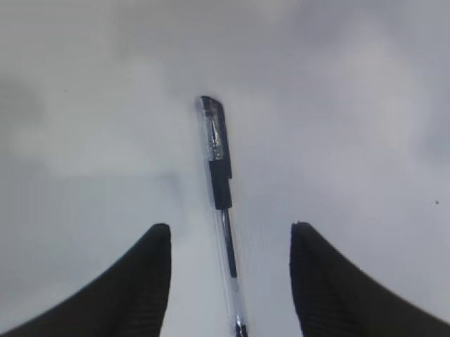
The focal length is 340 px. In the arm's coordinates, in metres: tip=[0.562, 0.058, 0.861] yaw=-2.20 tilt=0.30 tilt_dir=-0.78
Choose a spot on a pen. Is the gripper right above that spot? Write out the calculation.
Pen: at (219, 182)
Where the gripper would land: (223, 201)
Gap right in the picture: about -0.002 m
Gap up in the picture: about 0.012 m
Picture right, in the arm's axes = (cos(yaw), sin(yaw)) = (cos(-2.20), sin(-2.20)) = (-0.589, -0.808)
Picture up, in the arm's axes = (-sin(yaw), cos(yaw)) = (0.808, -0.589)
Move = gap right * picture right + gap up * picture up = -0.002 * (-0.589, -0.808) + 0.012 * (0.808, -0.589) = (0.011, -0.005) m
Target = tip + move = (0.562, 0.058) + (0.011, -0.005) = (0.573, 0.053) m
Length of the move = sqrt(0.011^2 + (-0.005)^2) = 0.012 m
Lined up (within 0.02 m)? 0.012 < 0.02, so yes
